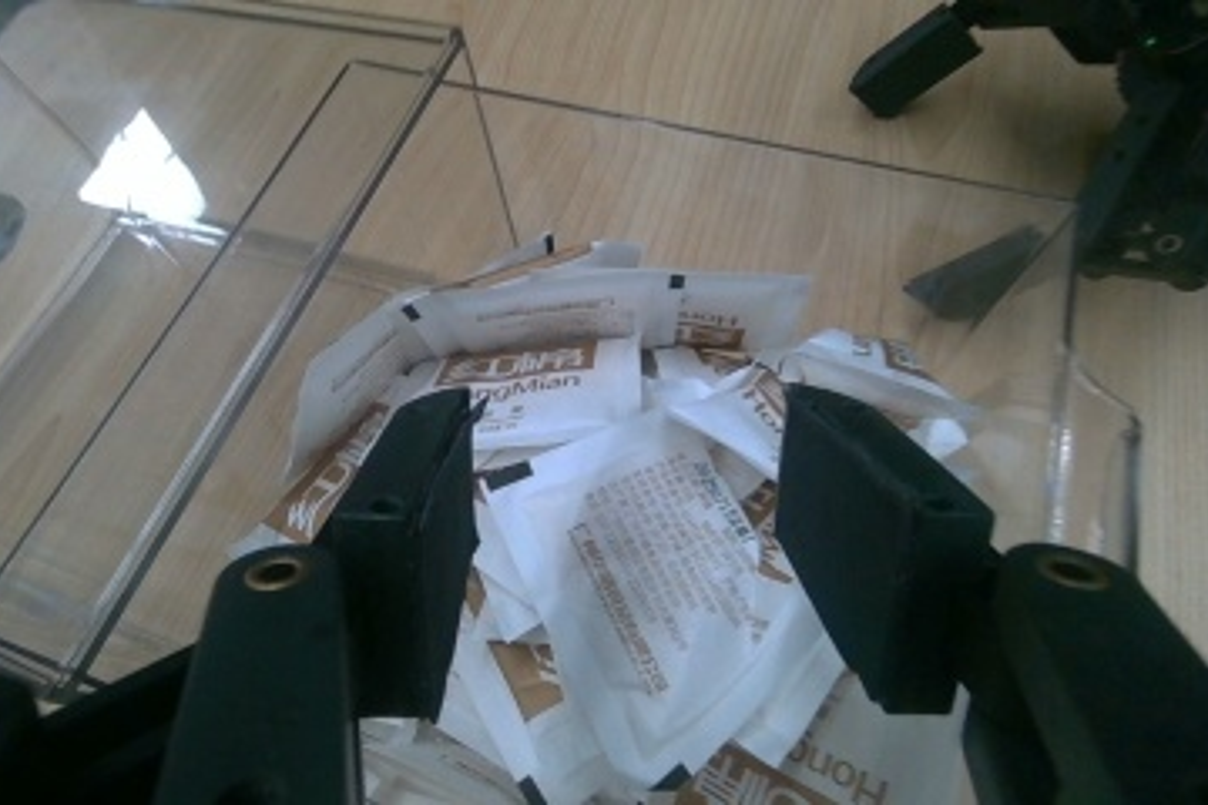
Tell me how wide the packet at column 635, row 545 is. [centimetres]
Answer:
4.6
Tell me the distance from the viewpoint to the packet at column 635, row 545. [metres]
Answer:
0.145
